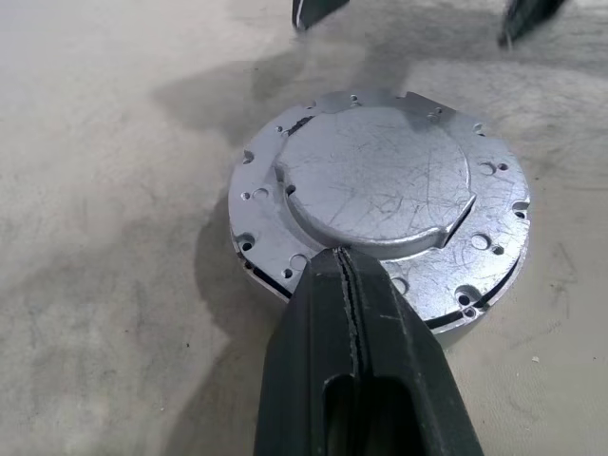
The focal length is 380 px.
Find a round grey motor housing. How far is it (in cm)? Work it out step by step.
Pixel: (389, 176)
Opposite edges: (235, 171), (527, 235)
Size in the image = sqrt((527 - 235)^2 + (235 - 171)^2) = 299 px
Physical size ≈ 9.1 cm
Depth = focal length * physical size / size in the image = 380 * 9.1 / 299 = 11.6 cm
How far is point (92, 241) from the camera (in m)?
0.16
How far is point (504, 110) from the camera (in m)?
0.19
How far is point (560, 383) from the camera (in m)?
0.11
